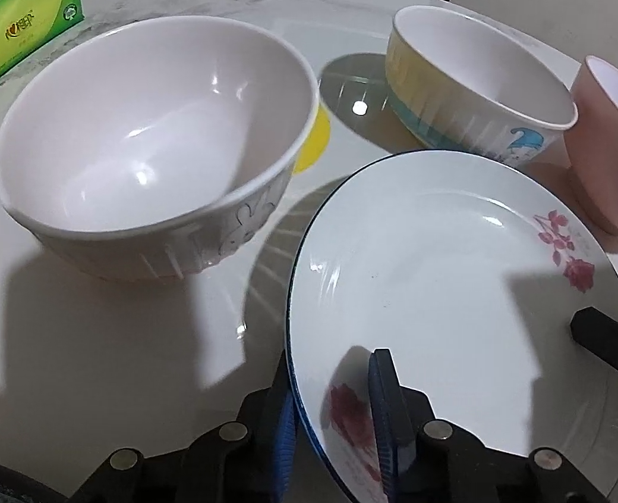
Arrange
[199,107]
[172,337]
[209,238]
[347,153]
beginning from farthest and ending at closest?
[347,153]
[199,107]
[172,337]
[209,238]

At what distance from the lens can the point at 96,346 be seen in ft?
0.39

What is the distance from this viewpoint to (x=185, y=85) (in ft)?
0.49

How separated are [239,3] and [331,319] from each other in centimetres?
29.6

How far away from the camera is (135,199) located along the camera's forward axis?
0.15 m

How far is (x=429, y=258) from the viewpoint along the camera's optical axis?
0.504 ft

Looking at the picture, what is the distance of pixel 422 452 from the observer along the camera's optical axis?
0.07 metres

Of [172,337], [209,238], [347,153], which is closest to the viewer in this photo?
[209,238]

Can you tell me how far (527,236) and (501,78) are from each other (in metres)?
0.12

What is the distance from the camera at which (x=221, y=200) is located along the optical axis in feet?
0.28

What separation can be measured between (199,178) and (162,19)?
7.7 centimetres

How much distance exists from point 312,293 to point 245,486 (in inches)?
2.61

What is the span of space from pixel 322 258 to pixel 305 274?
1.1 centimetres

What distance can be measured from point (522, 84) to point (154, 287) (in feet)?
0.80

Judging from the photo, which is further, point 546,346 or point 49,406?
point 546,346

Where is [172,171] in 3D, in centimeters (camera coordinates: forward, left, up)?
(16.1, 6.5, 3.8)

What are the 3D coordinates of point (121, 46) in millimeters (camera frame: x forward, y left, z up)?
(126, 83, 89)

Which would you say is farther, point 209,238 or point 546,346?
point 546,346

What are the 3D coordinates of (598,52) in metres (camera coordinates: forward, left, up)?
(0.853, -1.011, 0.736)

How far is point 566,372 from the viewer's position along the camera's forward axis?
0.447 feet

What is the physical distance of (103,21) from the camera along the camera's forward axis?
23.9 centimetres

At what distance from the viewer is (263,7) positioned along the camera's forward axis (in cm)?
27.1

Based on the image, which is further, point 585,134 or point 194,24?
point 585,134
